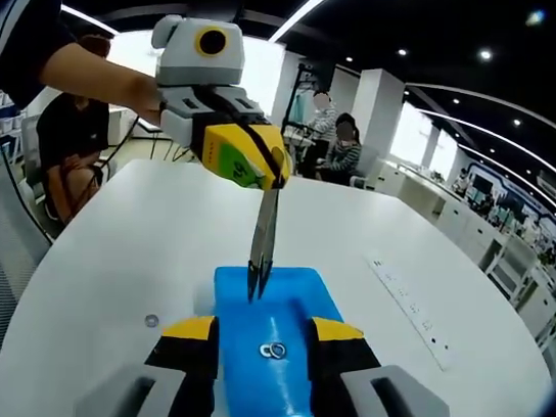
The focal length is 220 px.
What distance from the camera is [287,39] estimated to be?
3.335 metres

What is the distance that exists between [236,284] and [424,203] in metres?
3.139

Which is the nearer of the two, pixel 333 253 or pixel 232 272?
pixel 232 272

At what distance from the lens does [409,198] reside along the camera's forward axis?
8.506 ft

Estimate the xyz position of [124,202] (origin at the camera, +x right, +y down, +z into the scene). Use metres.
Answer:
(-0.310, -0.016, 0.358)

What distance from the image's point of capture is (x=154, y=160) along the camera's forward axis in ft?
2.022

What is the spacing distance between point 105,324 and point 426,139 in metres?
6.517

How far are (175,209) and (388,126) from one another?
14.605 feet

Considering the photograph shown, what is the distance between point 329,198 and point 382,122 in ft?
12.801

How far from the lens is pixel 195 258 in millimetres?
288

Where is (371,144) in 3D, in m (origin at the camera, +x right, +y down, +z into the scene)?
(1.830, -1.260, 3.817)

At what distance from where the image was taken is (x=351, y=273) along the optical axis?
1.143 feet

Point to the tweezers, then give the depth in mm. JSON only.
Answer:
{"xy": [264, 240], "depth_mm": 125}

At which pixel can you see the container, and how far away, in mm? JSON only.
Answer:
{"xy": [264, 401], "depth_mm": 135}

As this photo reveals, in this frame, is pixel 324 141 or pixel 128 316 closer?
pixel 128 316

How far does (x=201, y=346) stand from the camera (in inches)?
2.71

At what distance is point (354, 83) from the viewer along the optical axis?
13.226ft

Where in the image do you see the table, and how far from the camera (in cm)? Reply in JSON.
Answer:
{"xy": [90, 280], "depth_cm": 18.3}

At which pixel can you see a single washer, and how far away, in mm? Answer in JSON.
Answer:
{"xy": [150, 322], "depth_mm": 175}

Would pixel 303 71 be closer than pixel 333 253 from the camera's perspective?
No

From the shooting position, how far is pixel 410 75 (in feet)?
9.857
